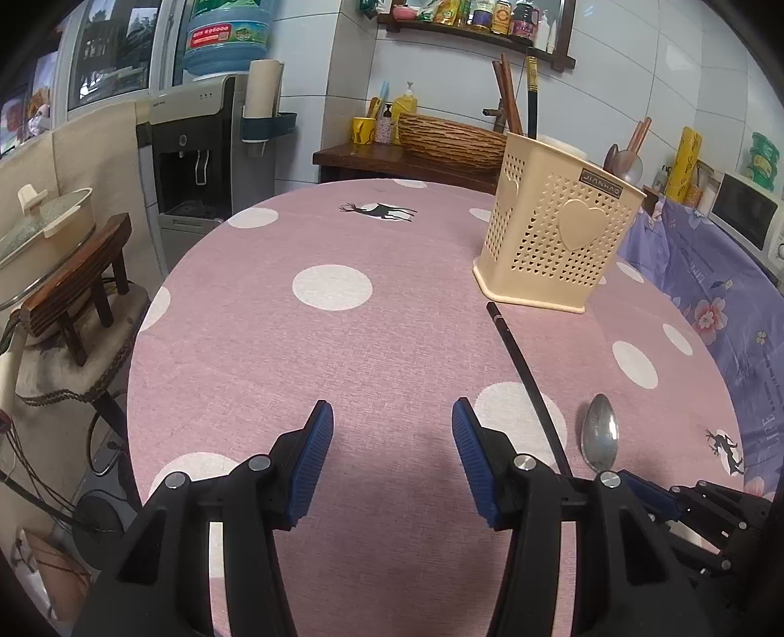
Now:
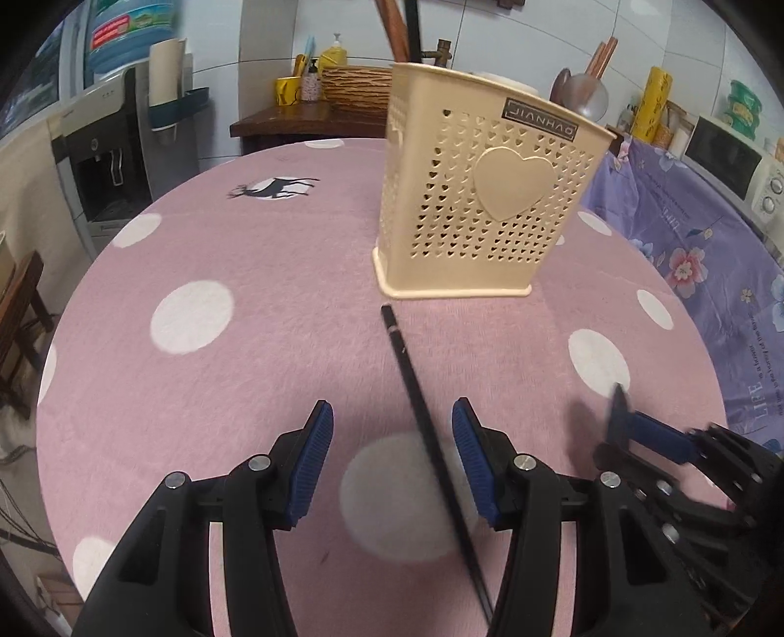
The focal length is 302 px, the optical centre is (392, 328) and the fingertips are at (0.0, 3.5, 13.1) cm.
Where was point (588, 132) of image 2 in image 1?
[628, 192]
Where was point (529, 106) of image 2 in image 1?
[595, 174]
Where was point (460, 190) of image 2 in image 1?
[549, 226]
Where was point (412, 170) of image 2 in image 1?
[524, 208]
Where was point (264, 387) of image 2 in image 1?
[408, 341]
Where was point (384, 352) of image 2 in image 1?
[493, 331]
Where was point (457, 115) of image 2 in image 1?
[555, 176]
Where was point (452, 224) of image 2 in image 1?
[541, 249]
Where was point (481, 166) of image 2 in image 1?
[564, 211]
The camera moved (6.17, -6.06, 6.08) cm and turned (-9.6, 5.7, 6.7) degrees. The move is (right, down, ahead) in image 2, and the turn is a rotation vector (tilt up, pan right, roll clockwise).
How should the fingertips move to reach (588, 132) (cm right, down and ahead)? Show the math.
In image 1: (628, 192)
Lens distortion: too large to triangulate
Estimated depth: about 12.2 cm
Right of the camera: about 11.7 cm
Down from the camera: about -11.8 cm
From the fingertips = (right, down, depth) - fingertips = (11.7, -11.8, 12.2) - (0.0, 3.5, 13.1) = (11.7, -15.3, -0.9) cm
Would closing now pinch that exact spot? no
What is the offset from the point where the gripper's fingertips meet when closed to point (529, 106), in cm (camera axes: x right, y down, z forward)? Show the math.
In image 1: (595, 174)
Lens distortion: too large to triangulate
Estimated depth: about 11.1 cm
Right of the camera: about 7.0 cm
Down from the camera: about -11.5 cm
From the fingertips = (right, down, depth) - fingertips = (7.0, -11.5, 11.1) - (0.0, 3.5, 13.1) = (7.0, -15.0, -2.0) cm
Would closing now pinch that exact spot? no
